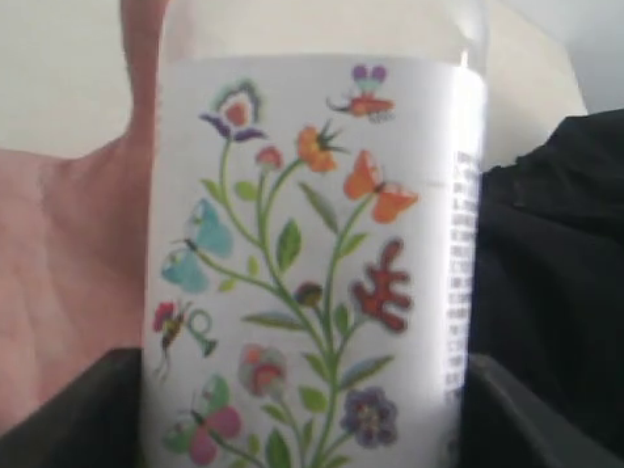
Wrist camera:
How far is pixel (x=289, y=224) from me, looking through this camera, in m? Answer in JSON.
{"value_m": 0.088}

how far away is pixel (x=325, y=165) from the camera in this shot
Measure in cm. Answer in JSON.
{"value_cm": 8.8}

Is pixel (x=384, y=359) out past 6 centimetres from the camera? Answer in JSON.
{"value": true}

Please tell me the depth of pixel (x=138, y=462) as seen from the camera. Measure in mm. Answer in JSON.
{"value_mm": 107}

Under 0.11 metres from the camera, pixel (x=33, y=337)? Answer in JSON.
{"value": false}

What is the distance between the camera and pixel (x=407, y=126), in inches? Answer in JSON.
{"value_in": 3.6}

